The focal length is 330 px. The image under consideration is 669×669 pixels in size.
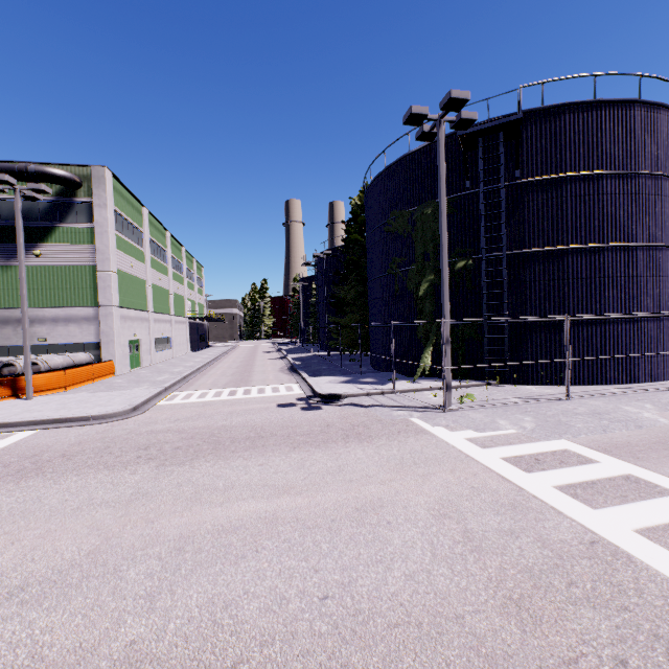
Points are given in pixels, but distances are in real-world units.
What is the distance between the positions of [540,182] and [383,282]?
918 cm

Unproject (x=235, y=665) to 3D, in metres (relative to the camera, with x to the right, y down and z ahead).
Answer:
(-0.93, 3.11, 3.14)

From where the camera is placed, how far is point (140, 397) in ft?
49.4

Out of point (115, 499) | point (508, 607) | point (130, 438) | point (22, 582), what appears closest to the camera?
point (508, 607)

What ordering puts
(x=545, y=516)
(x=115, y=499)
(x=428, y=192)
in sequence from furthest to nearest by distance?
(x=428, y=192)
(x=115, y=499)
(x=545, y=516)

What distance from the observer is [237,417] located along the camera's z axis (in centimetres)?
1202

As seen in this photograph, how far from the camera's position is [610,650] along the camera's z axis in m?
3.15

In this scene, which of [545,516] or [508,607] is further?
[545,516]

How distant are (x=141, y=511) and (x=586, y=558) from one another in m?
6.89

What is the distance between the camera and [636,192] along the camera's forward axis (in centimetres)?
1446

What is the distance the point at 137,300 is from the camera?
29.5 m

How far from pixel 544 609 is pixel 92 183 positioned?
31.2m

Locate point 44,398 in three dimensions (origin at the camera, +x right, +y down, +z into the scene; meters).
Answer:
(-13.62, 3.02, 15.70)

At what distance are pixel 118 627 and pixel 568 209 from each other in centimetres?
1865

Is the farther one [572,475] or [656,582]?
[572,475]

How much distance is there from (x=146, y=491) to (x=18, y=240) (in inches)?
619

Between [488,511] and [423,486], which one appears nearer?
[488,511]

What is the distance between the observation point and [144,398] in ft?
48.1

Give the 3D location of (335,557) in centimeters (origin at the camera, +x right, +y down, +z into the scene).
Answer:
(1, 304, 455)

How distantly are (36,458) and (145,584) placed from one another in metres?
7.08

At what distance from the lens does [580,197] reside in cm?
1445

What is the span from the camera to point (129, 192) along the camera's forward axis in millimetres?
28500

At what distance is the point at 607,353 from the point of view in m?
14.5
